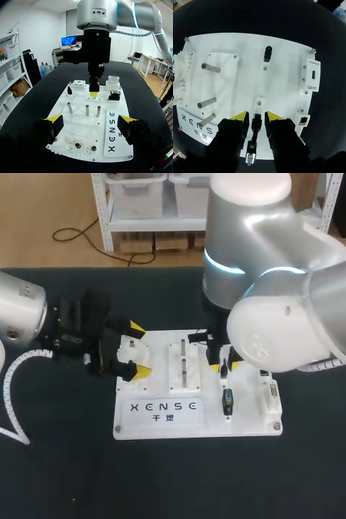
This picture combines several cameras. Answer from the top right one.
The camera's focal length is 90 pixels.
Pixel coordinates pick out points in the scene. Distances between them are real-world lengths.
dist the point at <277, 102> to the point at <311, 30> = 17 centimeters
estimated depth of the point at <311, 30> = 13 centimeters
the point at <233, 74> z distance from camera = 13 centimeters
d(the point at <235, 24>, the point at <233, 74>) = 11 centimeters
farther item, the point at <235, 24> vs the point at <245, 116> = the point at <235, 24>
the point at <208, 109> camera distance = 13 centimeters
